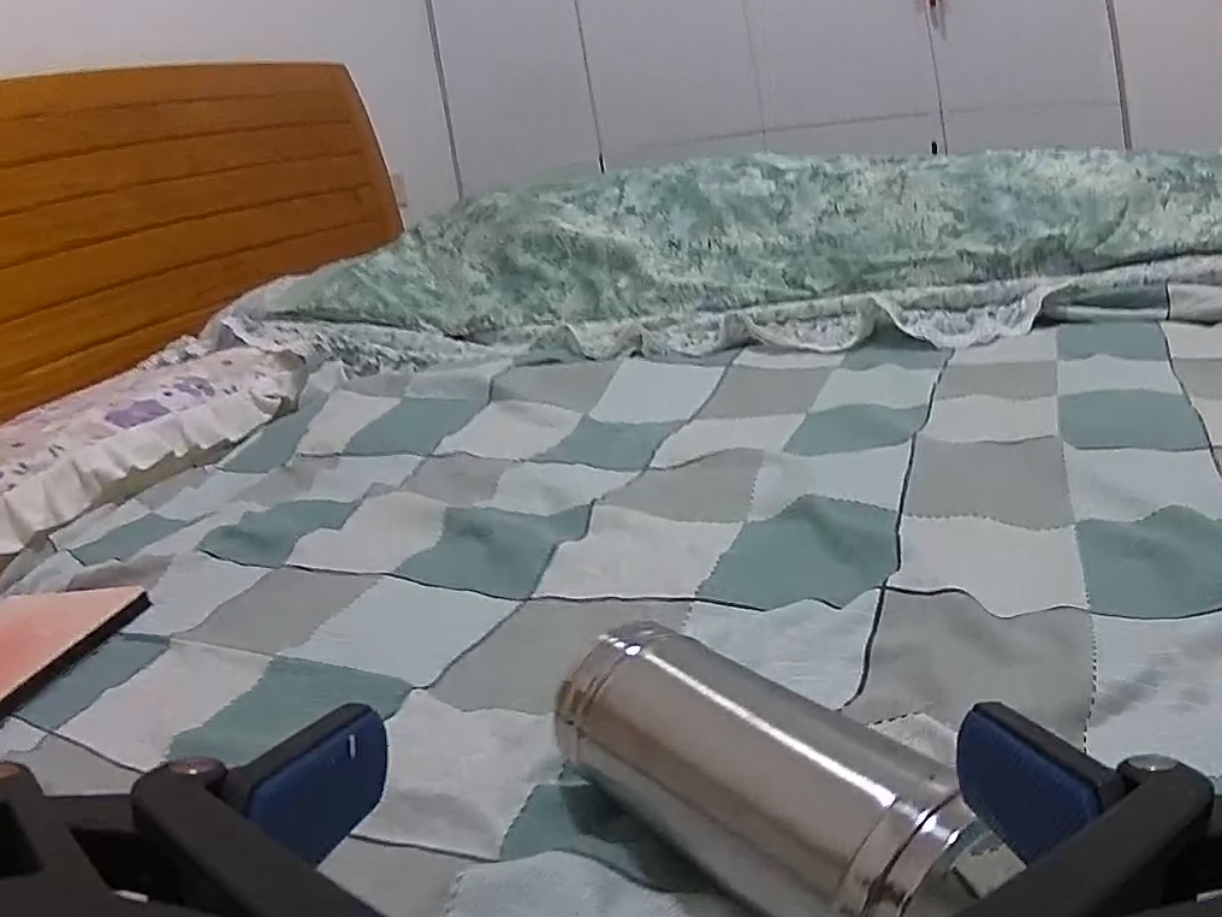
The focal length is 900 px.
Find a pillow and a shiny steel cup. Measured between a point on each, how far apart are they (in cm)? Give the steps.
Pillow: pixel (140, 427), depth: about 82.3 cm
Shiny steel cup: pixel (822, 823), depth: about 21.1 cm
Gap across the image: about 61.5 cm
Depth gap = 82.3 - 21.1 = 61.2 cm
Distance = sqrt(gap across the image^2 + depth gap^2) = sqrt(61.5^2 + 61.2^2) = 86.8 cm
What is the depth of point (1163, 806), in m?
0.084
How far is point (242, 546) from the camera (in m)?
0.597
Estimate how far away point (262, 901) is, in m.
0.069
